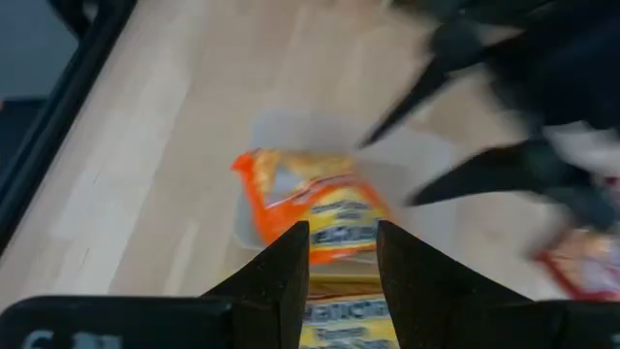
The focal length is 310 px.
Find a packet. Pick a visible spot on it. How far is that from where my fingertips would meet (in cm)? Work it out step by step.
Where the fingertips would meet: at (341, 232), depth ≈ 11.0 cm
Packet: at (304, 185), depth ≈ 27.6 cm
Forward = object depth − fingertip depth = 27.6 − 11.0 = 16.6 cm
Right of the fingertips ≈ -1.7 cm
Down from the fingertips ≈ -1.2 cm
Straight-line distance = √(forward² + right² + down²) = √(16.6² + (-1.7)² + (-1.2)²) = 16.7 cm
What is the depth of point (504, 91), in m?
0.181
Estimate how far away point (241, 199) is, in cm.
32.7
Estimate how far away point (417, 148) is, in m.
0.370
